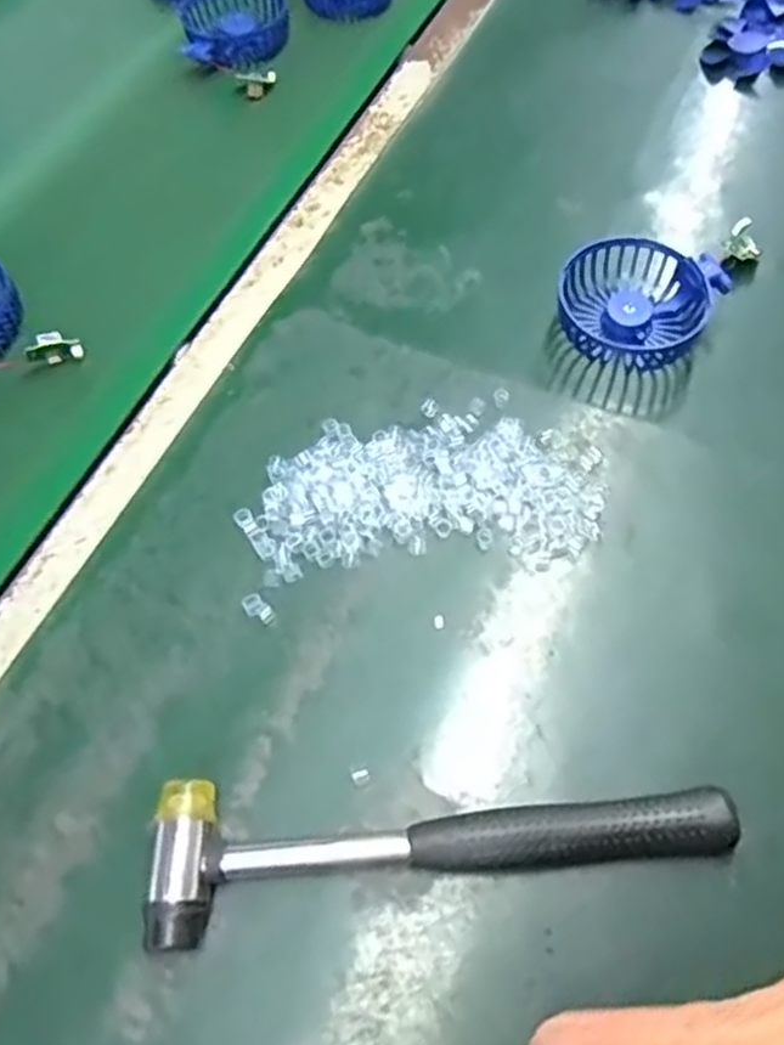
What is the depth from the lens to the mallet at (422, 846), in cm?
34.2
